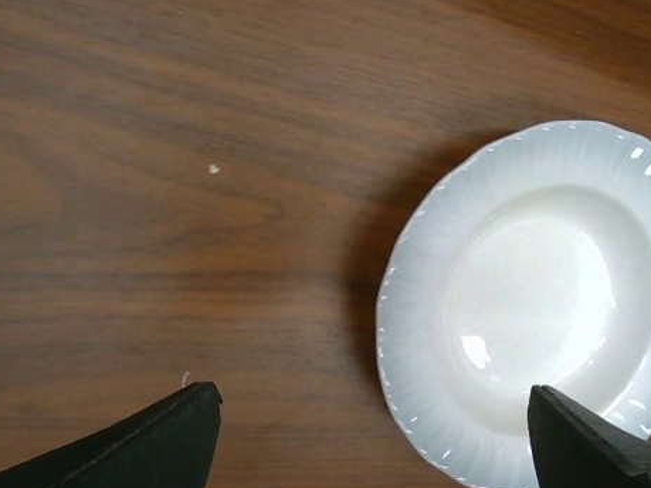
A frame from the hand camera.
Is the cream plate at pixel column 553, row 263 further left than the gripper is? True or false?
false

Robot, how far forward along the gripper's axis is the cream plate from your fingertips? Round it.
around 13cm

